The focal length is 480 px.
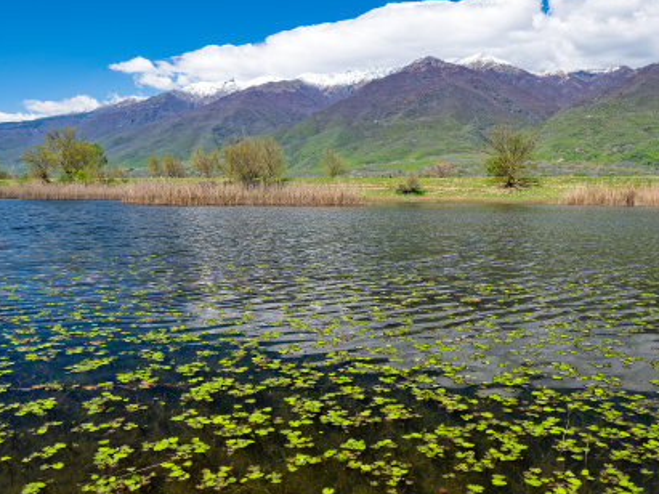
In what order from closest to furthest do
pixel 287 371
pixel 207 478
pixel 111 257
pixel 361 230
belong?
1. pixel 207 478
2. pixel 287 371
3. pixel 111 257
4. pixel 361 230

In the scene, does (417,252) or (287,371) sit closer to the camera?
(287,371)

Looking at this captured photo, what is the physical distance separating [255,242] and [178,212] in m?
34.2

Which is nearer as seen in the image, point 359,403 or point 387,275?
point 359,403

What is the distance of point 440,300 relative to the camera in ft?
67.7

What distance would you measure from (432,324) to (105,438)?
11.4 metres

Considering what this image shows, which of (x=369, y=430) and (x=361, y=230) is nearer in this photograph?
(x=369, y=430)

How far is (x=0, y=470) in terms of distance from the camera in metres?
7.79

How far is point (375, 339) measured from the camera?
1537cm

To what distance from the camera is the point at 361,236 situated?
144ft

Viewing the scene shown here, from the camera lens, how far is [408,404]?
10654 mm

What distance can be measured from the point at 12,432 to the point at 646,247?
1648 inches

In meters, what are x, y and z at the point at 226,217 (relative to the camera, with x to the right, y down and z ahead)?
(-13.02, -3.66, 61.62)

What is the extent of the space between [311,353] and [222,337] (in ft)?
10.6

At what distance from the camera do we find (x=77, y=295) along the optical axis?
20392 mm

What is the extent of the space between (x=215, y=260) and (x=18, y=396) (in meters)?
19.5

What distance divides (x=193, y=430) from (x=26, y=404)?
3884mm

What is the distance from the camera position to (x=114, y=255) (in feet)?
104

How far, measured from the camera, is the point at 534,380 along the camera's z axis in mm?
12187

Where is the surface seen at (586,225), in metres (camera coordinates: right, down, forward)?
(28.73, -2.33, 54.26)

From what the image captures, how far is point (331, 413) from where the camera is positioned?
10.1m

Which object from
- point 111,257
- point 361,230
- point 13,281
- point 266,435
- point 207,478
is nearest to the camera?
point 207,478

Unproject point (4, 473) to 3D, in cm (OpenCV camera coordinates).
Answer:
(-530, 370, 771)
